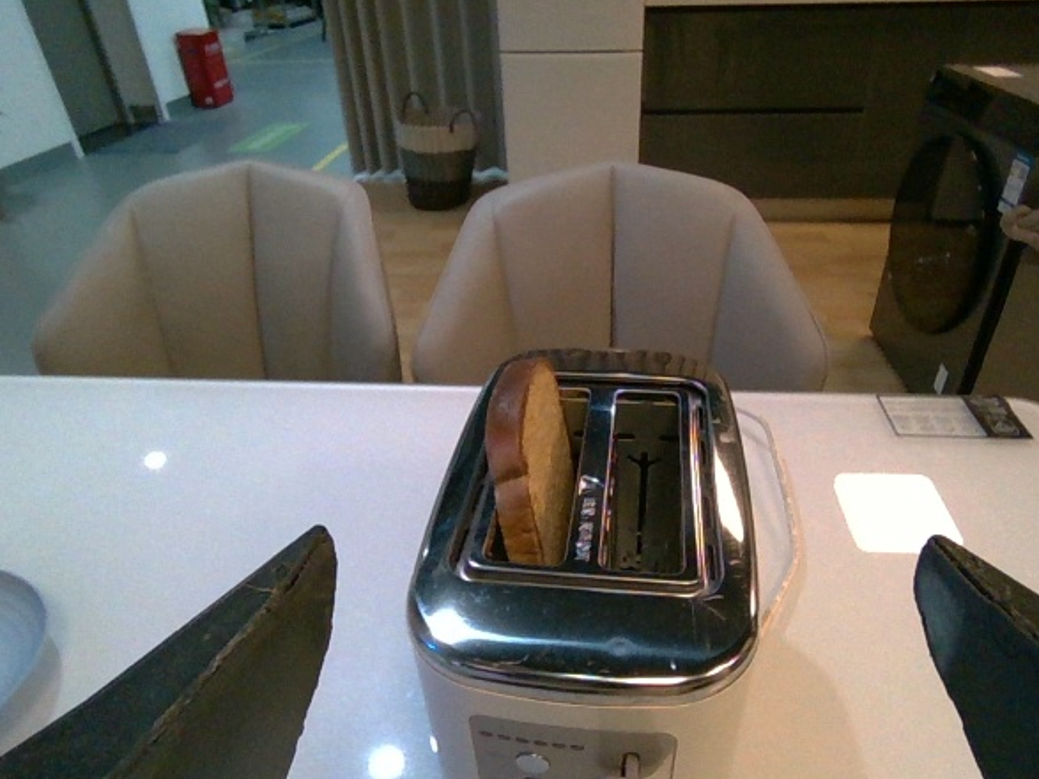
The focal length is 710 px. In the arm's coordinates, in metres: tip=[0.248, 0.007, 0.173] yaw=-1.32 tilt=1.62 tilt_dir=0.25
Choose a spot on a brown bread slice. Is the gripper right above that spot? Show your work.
Brown bread slice: at (530, 461)
Going straight down, the gripper lands: below the image
Offset right in the image ≈ -0.029 m
Offset up in the image ≈ 0.211 m
Image right, in the arm's axes = (cos(yaw), sin(yaw)) = (cos(-1.32), sin(-1.32)) = (0.248, -0.969)
Image up, in the arm's axes = (-sin(yaw), cos(yaw)) = (0.969, 0.248)
Move = offset right × image right + offset up × image up = -0.029 × (0.248, -0.969) + 0.211 × (0.969, 0.248) = (0.197, 0.080) m
Goal = tip + move = (0.248, 0.007) + (0.197, 0.080) = (0.445, 0.087) m
Distance to move = √(0.197² + 0.080²) = 0.213 m
Lined up (within 0.02 m)? 0.213 ≥ 0.02, so no
